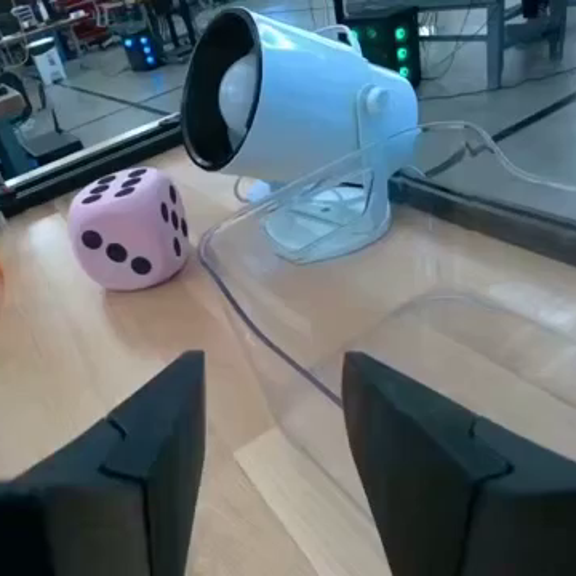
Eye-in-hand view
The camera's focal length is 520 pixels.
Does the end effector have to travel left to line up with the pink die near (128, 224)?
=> yes
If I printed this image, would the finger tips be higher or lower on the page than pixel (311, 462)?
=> higher
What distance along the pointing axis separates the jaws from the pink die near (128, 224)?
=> ~29.4 cm
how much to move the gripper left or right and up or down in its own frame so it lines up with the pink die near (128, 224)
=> left: 8.8 cm / down: 3.8 cm
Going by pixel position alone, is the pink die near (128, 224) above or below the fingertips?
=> above
